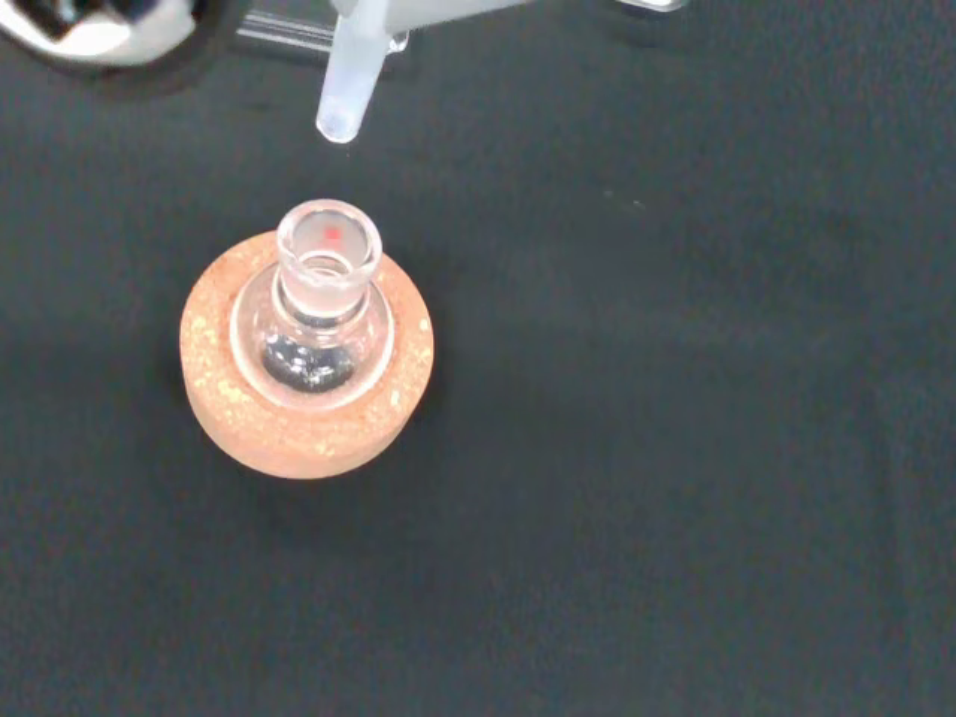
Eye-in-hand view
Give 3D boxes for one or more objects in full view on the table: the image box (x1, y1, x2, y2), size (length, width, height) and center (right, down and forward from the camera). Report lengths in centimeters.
1. clear glass tube: [230, 200, 394, 411], [4.8, 3.6, 8.8], [-4.9, -0.7, 27.2] cm

